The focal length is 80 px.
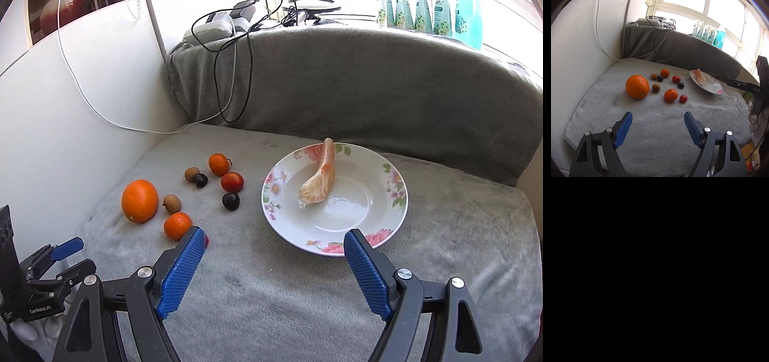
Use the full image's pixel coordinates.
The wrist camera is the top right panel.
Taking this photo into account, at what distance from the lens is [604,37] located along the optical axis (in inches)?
9.00

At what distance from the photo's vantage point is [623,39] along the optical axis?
357 millimetres

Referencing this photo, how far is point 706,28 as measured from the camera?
57.0cm

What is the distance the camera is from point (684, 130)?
0.575 ft

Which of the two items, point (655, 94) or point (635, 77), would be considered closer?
point (635, 77)

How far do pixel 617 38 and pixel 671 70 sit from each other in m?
0.319

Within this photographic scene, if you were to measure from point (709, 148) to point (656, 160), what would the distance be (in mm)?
118

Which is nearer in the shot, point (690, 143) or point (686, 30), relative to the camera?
point (690, 143)

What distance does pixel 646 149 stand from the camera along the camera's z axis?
130mm

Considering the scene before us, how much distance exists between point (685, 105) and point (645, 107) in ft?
0.375

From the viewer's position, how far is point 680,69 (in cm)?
42.9

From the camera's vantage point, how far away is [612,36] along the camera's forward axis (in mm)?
275

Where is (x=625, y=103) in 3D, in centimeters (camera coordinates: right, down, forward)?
(-8.7, 3.5, 20.5)

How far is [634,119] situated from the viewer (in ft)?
0.580

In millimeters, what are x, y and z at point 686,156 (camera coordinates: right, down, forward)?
(57, 134, 126)

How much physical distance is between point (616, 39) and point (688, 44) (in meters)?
0.365

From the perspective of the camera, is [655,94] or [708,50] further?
[708,50]
